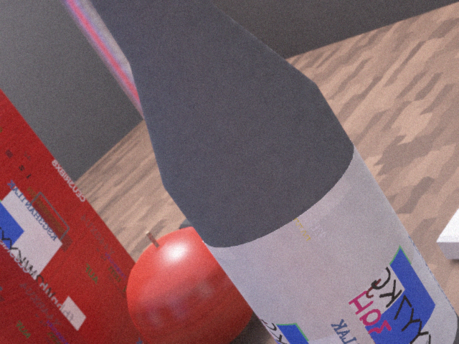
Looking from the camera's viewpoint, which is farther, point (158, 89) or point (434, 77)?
point (434, 77)

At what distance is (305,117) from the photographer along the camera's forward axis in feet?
0.743

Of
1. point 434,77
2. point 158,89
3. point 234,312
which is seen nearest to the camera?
point 158,89

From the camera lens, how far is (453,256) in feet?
1.196

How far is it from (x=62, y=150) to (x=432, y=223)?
0.626m

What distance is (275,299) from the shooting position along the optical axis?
24.3cm

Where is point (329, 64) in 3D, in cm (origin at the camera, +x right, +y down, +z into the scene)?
(9.9, -10.7, 75.1)

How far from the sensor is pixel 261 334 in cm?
41.1

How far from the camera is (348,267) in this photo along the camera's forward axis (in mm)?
236

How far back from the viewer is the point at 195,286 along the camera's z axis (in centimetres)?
38.8

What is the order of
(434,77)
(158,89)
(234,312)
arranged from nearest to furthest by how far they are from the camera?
(158,89) → (234,312) → (434,77)

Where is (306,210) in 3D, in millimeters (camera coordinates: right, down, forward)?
(23, 12, 228)

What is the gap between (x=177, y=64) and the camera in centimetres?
22.2

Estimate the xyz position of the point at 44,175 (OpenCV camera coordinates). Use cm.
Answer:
(-10.8, 0.2, 44.4)

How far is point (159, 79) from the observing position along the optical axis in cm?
22.5

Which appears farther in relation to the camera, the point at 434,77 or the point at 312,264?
the point at 434,77

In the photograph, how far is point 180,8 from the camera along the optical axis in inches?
8.68

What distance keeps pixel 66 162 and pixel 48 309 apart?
21.40 inches

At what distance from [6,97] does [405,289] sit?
0.281 m

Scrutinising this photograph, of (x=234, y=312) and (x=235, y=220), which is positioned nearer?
(x=235, y=220)

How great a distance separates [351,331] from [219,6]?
2.209ft

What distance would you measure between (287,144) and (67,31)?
796 millimetres

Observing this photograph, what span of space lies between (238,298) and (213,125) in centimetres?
19.3
